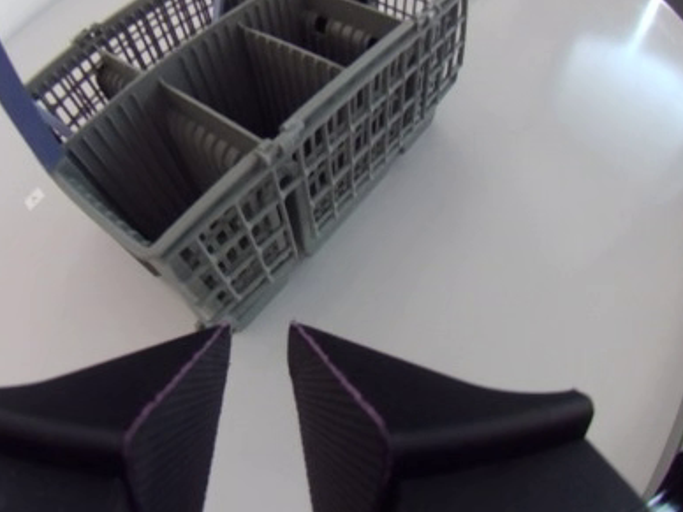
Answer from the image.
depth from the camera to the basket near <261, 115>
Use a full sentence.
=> Seen from the camera, the basket near <261, 115> lies at a depth of 21.7 centimetres.
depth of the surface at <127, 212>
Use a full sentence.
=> Seen from the camera, the surface at <127, 212> lies at a depth of 17.3 centimetres.
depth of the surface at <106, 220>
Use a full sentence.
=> Seen from the camera, the surface at <106, 220> lies at a depth of 11.7 centimetres.
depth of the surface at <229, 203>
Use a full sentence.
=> Seen from the camera, the surface at <229, 203> lies at a depth of 12.4 centimetres.
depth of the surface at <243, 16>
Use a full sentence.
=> Seen from the camera, the surface at <243, 16> lies at a depth of 16.9 centimetres.
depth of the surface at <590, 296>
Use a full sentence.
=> Seen from the camera, the surface at <590, 296> lies at a depth of 22.9 centimetres.
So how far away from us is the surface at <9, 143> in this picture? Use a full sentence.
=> From where the picture was taken, the surface at <9, 143> is about 28.4 centimetres away.
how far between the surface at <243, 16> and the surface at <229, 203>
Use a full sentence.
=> The distance from the surface at <243, 16> to the surface at <229, 203> is 11.2 centimetres.
